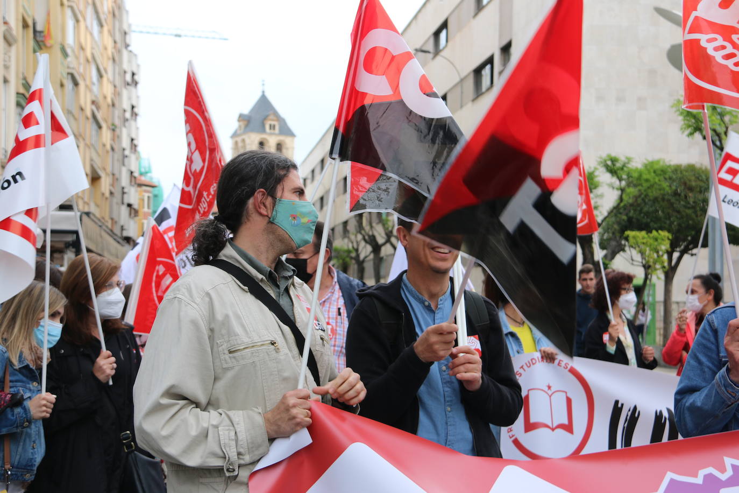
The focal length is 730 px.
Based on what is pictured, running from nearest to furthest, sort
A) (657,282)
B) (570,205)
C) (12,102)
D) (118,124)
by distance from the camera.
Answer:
(570,205), (12,102), (657,282), (118,124)

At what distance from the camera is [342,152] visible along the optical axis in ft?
9.00

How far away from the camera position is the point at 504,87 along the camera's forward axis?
7.07ft

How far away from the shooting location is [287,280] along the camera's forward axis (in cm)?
275

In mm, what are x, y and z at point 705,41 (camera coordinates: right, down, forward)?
(1463, -890, 3184)

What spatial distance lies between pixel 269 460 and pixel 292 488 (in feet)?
0.39

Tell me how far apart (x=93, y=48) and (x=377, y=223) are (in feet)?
69.9

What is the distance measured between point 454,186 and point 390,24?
1178 millimetres

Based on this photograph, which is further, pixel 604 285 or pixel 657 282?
pixel 657 282

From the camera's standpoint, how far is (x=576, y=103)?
2111 millimetres

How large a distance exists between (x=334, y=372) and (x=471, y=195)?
1050 millimetres

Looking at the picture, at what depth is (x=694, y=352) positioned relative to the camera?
285 cm

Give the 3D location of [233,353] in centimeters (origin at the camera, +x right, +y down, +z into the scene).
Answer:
(-43, 34, 233)

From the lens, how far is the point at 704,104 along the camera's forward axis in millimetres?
3162

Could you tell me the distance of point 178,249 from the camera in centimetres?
564

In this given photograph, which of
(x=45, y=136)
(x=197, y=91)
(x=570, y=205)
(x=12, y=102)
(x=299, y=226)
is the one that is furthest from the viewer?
(x=12, y=102)

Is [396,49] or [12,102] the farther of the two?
[12,102]

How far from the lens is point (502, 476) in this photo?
7.98ft

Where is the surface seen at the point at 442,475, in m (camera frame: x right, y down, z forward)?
(0.24, 0.76, 2.42)

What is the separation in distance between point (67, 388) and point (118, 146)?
4773cm

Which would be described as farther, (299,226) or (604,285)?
(604,285)

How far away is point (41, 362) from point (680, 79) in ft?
87.5

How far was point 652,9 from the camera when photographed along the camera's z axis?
26.3 metres
